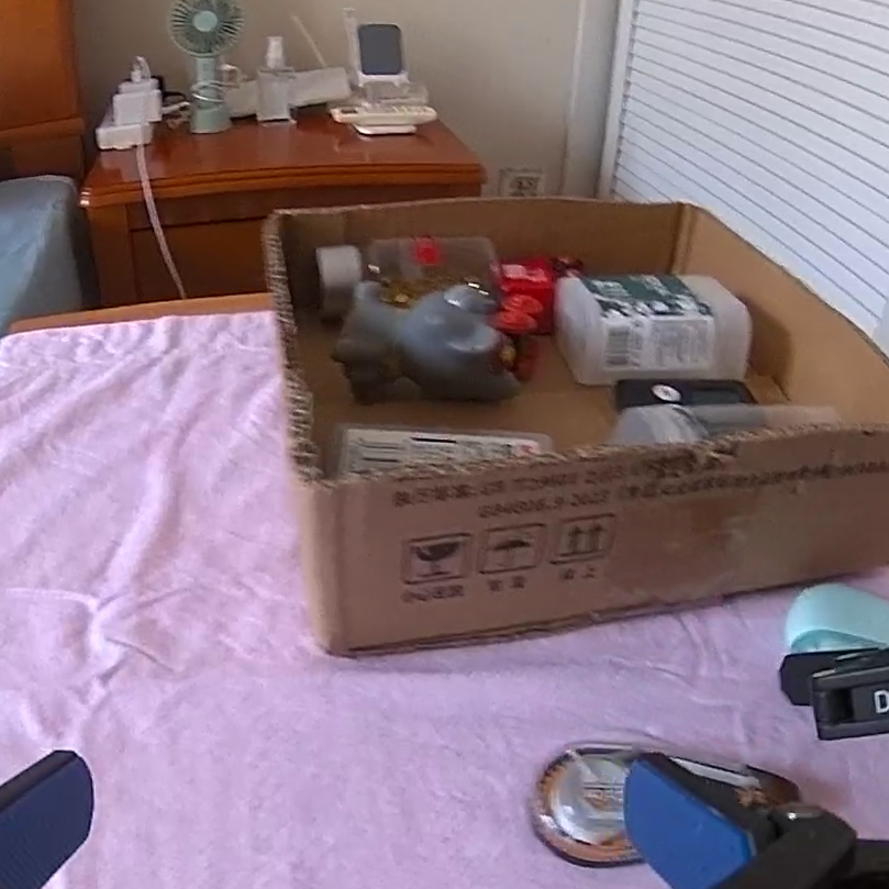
> Is a left pan the correct fix for the cardboard box at (578, 534) being off-centre?
A. no
B. yes
A
> Suppose you stand behind the camera facing the same way. Which shoulder, right or left, is the cardboard box at (578, 534) closer to?
A. right
B. left
A
